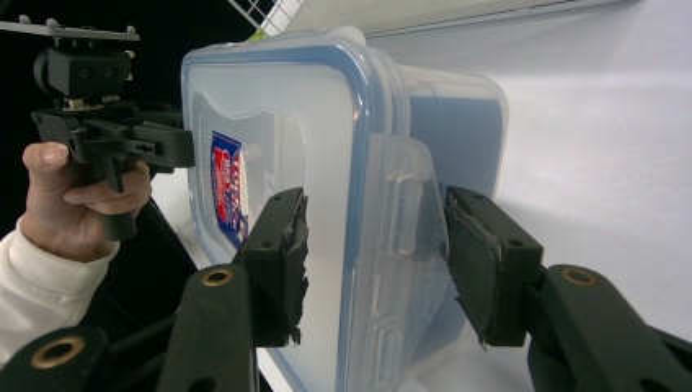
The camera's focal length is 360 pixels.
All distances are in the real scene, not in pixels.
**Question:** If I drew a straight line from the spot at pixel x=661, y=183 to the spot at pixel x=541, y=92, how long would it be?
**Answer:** Looks like 7.5 cm.

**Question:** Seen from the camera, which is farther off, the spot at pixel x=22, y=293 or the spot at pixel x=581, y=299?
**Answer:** The spot at pixel x=22, y=293, I'd say.

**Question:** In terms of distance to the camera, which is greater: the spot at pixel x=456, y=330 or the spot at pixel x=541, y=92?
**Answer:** The spot at pixel x=541, y=92 is further.

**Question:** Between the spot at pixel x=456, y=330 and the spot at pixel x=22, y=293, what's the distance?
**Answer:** I'd say 37.8 cm.

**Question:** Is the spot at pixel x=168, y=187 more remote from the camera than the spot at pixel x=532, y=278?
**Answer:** Yes.

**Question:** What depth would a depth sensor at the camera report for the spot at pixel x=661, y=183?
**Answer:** It's roughly 13.3 cm from the lens.

